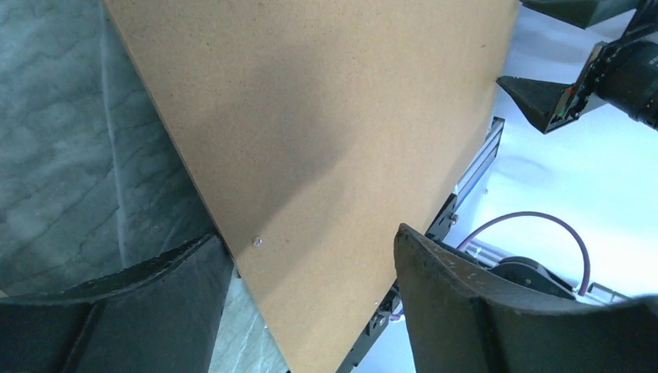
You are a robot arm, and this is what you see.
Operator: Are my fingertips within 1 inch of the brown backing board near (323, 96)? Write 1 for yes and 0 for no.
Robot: 0
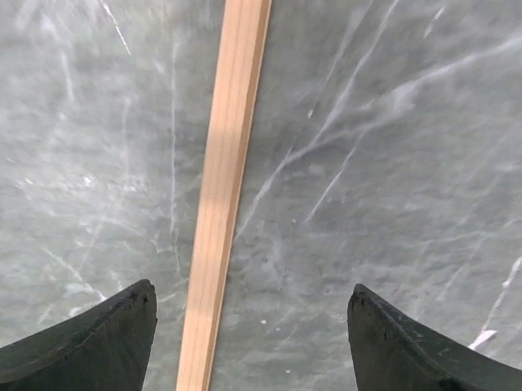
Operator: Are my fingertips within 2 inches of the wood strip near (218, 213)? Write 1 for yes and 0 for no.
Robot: 0
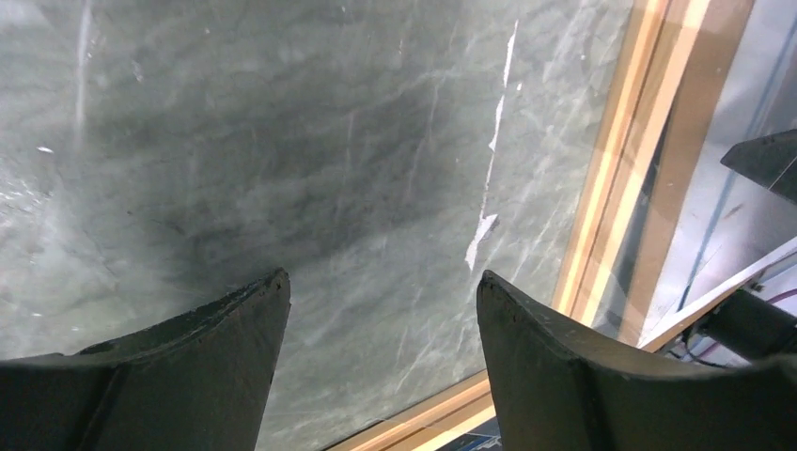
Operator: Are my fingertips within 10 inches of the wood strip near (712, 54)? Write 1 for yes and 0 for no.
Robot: 1
